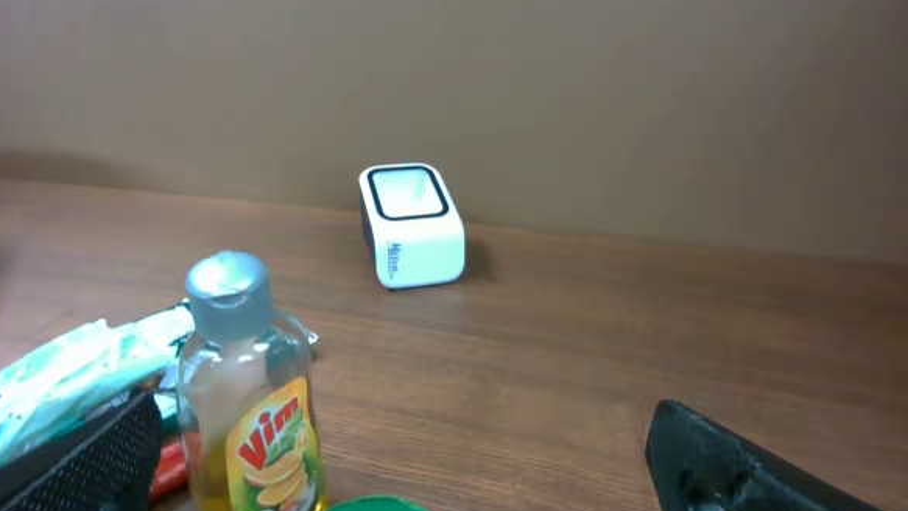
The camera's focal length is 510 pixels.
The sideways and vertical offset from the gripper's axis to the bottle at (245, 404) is 6.4 cm to the left and 7.2 cm down.
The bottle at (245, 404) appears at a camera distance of 20.1 cm.
